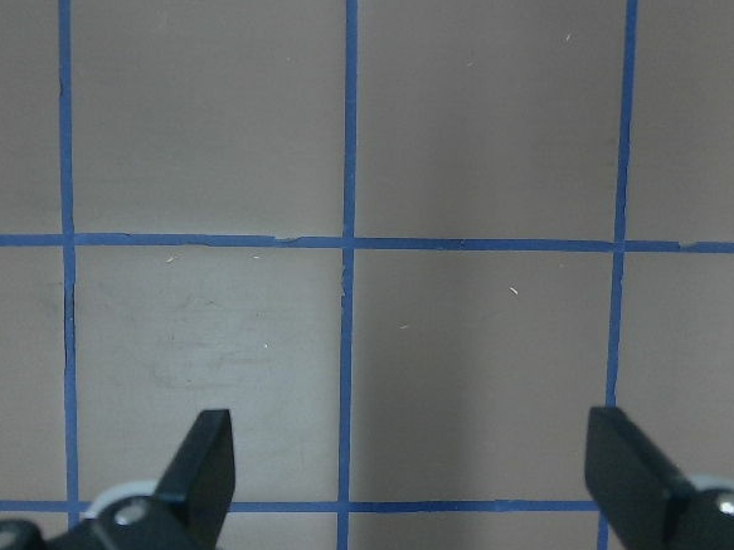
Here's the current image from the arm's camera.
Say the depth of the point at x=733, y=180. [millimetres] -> Approx. 519mm
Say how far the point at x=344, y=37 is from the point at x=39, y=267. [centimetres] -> Approx. 32.3cm
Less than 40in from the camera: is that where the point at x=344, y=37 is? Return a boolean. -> True
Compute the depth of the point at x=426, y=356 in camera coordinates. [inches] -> Approx. 20.4in
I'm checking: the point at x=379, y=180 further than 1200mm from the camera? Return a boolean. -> False
